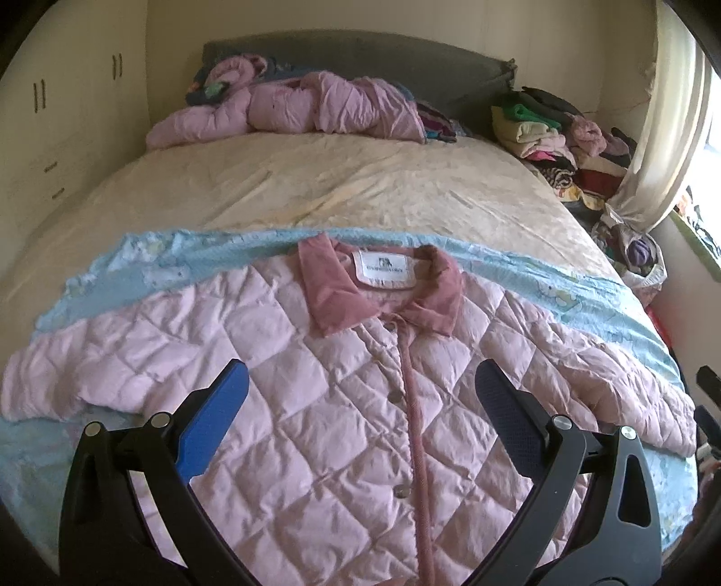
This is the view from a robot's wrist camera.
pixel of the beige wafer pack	not in view
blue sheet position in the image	(581, 298)
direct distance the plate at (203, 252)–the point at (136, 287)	plate not visible
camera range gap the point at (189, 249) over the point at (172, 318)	5.6 inches
